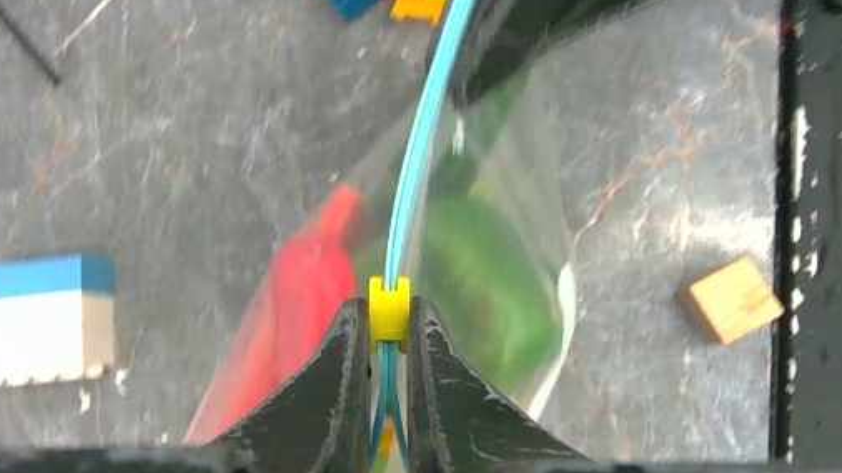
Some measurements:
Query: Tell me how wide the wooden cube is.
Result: Around 33 mm.
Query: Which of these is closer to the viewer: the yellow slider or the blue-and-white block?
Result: The yellow slider.
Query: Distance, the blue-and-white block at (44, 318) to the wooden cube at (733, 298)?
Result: Around 338 mm.
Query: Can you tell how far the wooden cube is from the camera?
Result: Around 319 mm.
